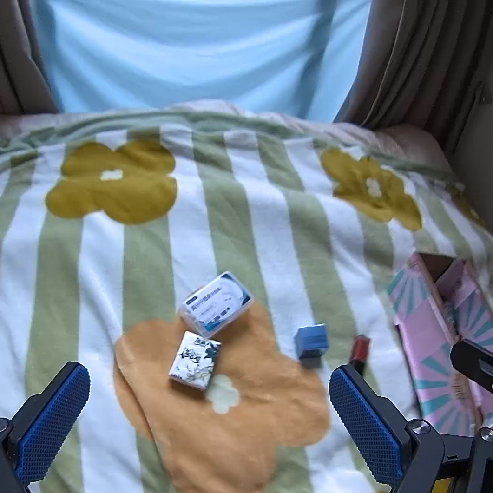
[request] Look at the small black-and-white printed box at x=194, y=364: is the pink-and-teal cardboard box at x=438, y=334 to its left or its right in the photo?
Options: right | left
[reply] right
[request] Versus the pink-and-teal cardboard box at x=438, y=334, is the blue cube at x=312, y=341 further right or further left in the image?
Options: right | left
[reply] left
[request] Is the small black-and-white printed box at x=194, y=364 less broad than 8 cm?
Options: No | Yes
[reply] Yes
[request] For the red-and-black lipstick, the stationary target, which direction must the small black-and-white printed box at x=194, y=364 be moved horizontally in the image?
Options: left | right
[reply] right
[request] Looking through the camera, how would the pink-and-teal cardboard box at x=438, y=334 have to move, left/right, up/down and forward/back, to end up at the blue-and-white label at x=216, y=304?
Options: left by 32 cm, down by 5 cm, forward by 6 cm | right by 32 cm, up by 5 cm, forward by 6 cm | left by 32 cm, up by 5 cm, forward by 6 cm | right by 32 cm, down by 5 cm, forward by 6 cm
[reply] left by 32 cm, up by 5 cm, forward by 6 cm
